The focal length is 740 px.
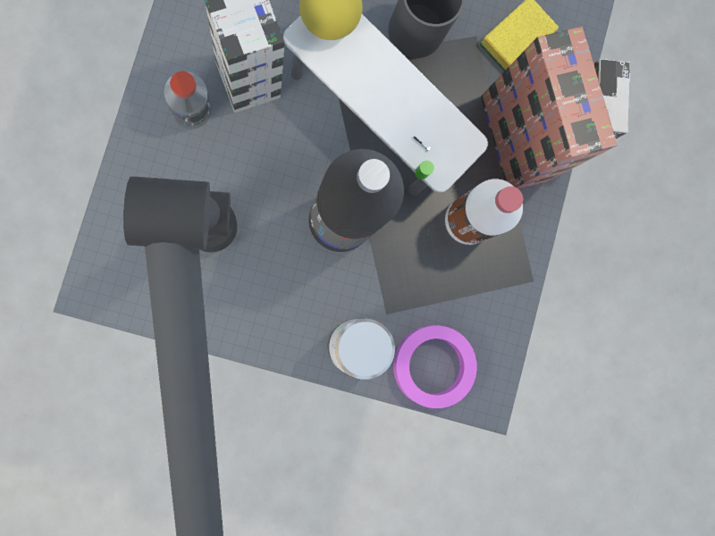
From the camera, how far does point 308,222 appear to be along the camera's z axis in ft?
3.320

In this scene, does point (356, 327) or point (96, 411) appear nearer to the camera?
point (356, 327)

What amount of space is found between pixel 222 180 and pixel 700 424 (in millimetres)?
1418

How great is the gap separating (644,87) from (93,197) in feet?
4.781

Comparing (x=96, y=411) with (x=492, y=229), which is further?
(x=96, y=411)

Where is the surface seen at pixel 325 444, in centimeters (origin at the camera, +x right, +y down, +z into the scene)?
(-7.3, 40.9, 171.2)

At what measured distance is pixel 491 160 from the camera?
105.3 cm

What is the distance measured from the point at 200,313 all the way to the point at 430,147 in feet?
1.469

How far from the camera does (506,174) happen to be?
104.0cm

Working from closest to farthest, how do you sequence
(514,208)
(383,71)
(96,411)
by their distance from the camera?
1. (514,208)
2. (383,71)
3. (96,411)

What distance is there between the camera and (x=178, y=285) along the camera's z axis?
56.7 centimetres

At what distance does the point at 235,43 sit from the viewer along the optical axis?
2.667ft

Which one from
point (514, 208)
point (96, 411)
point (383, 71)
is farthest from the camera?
point (96, 411)

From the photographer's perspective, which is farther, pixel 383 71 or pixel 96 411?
pixel 96 411

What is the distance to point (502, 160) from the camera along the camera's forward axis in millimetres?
1039

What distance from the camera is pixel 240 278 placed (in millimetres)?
996

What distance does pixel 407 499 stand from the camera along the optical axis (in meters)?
1.726

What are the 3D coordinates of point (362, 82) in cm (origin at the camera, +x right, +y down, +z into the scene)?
(0.6, -23.4, 93.3)

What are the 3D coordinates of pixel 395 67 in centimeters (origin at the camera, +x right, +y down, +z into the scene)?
(4.8, -25.5, 94.0)

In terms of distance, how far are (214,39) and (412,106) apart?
0.257m

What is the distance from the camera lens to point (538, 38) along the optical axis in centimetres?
83.9

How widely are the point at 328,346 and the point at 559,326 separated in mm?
976

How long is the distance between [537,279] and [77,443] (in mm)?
1124
